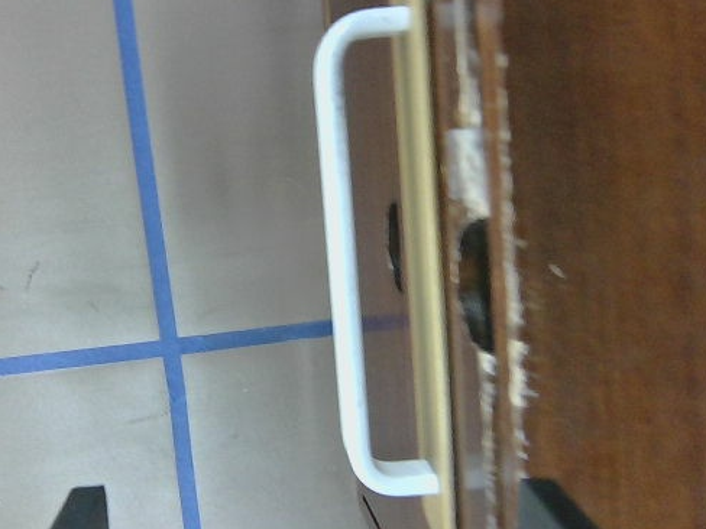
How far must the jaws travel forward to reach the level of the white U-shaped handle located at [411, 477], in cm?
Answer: 7.1
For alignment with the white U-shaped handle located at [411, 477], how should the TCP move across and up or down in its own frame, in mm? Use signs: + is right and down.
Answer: (+41, +27)
